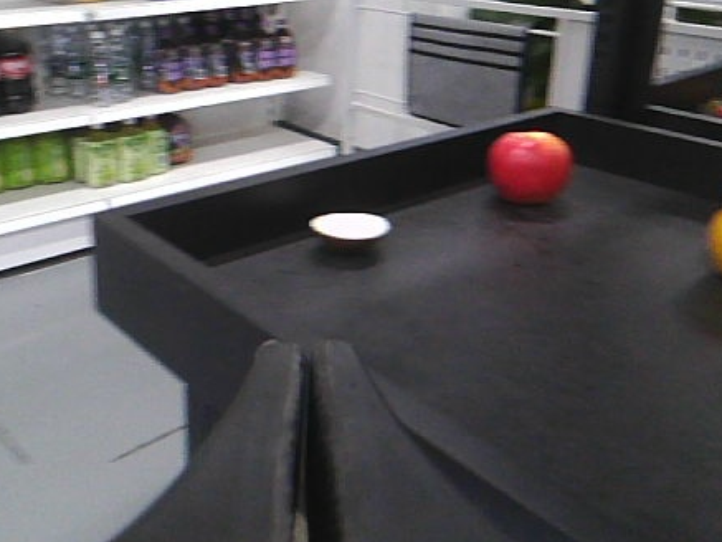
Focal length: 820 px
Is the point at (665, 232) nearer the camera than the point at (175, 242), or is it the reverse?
Closer: the point at (175, 242)

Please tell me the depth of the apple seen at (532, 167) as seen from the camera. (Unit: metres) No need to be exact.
Somewhere near 1.0 m.

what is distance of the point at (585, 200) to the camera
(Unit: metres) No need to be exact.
About 1.1 m.

